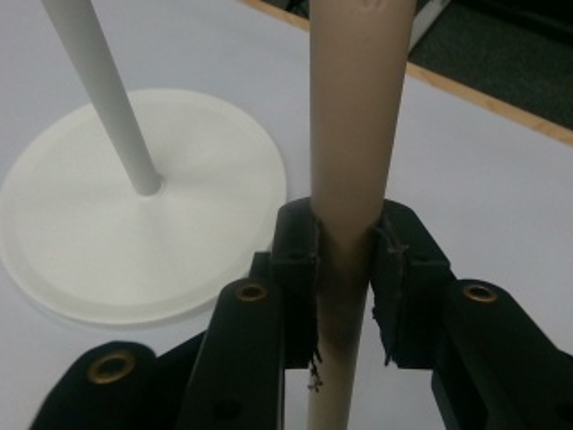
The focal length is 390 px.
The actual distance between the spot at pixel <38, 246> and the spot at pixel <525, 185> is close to 38 cm.
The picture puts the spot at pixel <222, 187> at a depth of 30 cm.
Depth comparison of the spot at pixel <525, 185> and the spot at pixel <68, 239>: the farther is the spot at pixel <525, 185>.
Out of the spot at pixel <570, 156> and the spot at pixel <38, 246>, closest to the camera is the spot at pixel <38, 246>.
